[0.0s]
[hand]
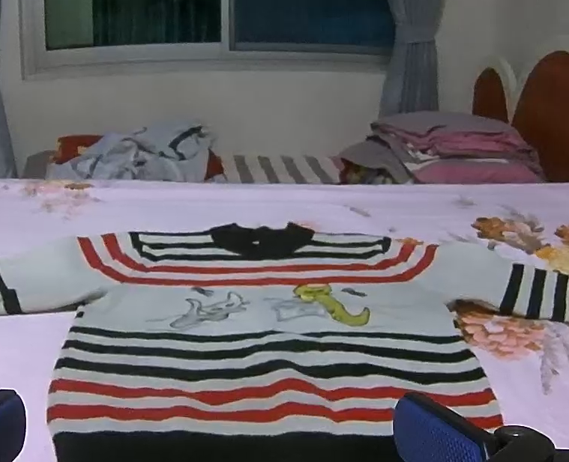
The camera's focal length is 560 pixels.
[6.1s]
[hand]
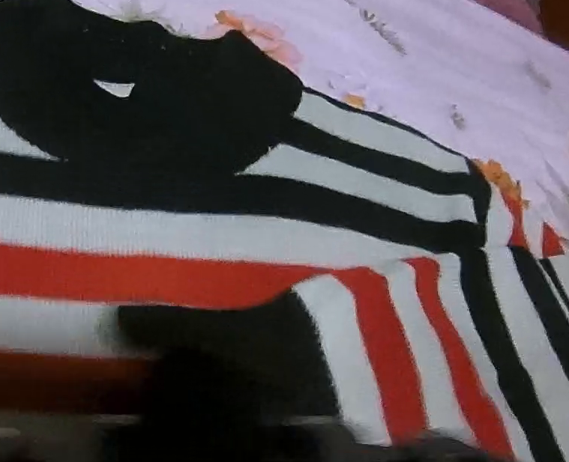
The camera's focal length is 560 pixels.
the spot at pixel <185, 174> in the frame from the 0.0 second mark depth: 1.9m
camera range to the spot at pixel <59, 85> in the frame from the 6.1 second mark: 0.2m
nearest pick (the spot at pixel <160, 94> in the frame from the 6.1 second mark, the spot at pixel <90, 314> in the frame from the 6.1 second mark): the spot at pixel <90, 314> in the frame from the 6.1 second mark
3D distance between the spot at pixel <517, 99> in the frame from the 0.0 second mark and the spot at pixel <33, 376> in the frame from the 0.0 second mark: 2.1m
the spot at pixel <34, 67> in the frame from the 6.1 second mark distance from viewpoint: 0.2m
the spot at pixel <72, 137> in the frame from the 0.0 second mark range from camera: 2.2m
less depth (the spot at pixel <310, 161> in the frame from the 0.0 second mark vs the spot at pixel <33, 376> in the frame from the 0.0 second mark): the spot at pixel <33, 376> in the frame from the 0.0 second mark
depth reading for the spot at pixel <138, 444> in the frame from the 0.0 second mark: 0.4m
